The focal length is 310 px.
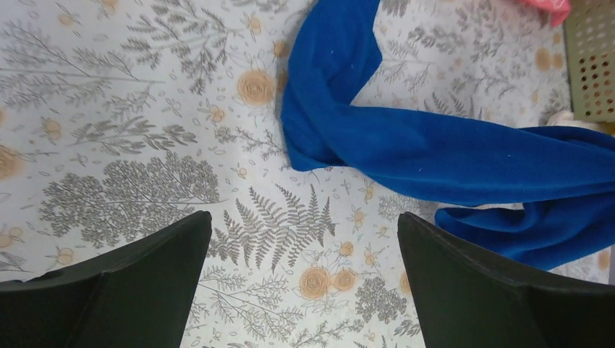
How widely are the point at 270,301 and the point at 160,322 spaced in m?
0.28

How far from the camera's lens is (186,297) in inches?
4.73

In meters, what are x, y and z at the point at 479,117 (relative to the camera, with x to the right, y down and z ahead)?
(0.262, -0.087, 0.473)

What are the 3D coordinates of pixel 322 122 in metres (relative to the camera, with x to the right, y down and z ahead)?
(0.016, -0.052, 0.318)

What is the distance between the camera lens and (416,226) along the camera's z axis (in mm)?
125

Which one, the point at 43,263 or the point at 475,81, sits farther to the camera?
the point at 475,81

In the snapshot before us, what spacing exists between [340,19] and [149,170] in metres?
0.27

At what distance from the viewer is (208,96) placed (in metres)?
0.33

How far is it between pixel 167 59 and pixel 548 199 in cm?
41.7

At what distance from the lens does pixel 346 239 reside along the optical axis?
0.39 metres

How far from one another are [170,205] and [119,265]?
24.9cm

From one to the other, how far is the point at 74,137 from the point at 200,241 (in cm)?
23.3

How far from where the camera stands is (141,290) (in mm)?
89

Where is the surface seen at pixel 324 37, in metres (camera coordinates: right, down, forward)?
(0.019, -0.152, 0.347)

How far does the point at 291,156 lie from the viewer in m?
0.35

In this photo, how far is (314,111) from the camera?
1.041 ft

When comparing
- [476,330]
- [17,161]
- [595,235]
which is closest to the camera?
[476,330]

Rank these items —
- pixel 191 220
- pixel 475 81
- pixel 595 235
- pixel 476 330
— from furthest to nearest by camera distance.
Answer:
pixel 475 81
pixel 595 235
pixel 191 220
pixel 476 330

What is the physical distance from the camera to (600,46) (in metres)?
0.49

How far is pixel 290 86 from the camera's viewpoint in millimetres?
327

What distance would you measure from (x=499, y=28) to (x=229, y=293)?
1.799ft

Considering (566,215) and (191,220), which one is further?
(566,215)

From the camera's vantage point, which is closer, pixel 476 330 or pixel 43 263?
pixel 476 330
